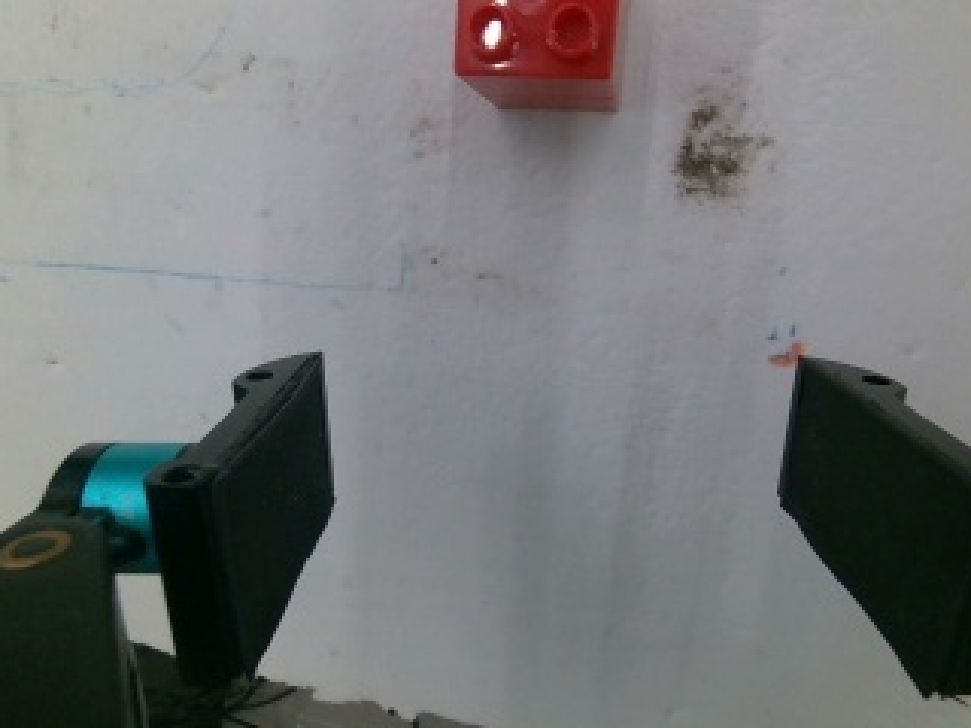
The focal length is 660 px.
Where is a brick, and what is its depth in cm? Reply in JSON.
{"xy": [538, 50], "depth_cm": 12.4}
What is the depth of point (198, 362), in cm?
19.9
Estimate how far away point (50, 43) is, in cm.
19.1
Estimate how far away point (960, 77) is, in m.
0.143
